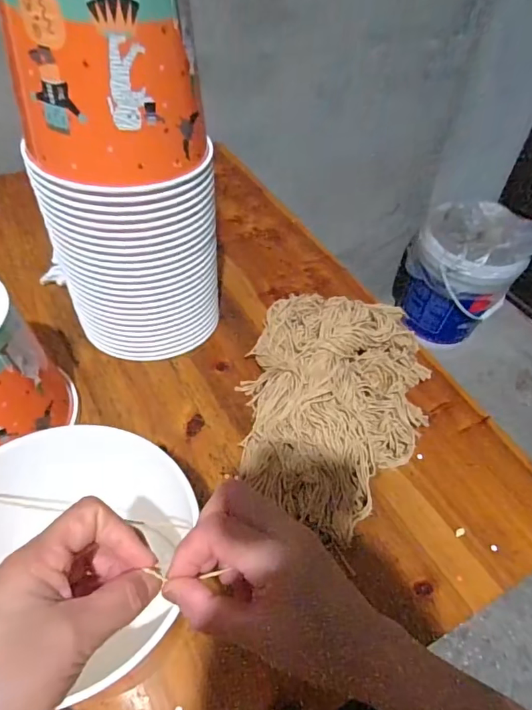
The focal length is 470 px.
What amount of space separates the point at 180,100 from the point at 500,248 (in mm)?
1106

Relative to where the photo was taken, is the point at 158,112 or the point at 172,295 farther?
the point at 172,295

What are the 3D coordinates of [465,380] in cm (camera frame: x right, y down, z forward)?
(73.1, 9.9, 166.7)

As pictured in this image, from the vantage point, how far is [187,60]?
0.389 metres

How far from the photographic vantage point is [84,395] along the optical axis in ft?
1.646

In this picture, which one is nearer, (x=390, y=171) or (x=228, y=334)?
(x=228, y=334)

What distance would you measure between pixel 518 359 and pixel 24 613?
1.668m

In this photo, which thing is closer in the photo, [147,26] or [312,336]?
[147,26]

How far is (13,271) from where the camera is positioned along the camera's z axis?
0.641m

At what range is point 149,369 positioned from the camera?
21.13 inches

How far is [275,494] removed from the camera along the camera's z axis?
0.405m

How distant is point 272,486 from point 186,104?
32.6 centimetres

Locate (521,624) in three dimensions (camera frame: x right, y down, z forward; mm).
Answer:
(568, 598, 952)

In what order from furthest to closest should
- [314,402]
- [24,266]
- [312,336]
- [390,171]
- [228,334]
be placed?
[390,171] → [24,266] → [228,334] → [312,336] → [314,402]

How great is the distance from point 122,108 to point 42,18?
0.064m

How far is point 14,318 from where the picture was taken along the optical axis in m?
0.389

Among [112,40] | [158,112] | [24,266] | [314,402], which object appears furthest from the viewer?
[24,266]

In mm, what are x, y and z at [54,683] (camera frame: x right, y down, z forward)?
(-87, 136, 182)

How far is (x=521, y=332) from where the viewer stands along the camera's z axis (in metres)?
1.548

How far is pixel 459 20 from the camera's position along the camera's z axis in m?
1.111

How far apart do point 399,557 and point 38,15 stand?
48.3cm

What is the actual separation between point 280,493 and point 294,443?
0.049 metres

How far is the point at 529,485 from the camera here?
17.56 inches
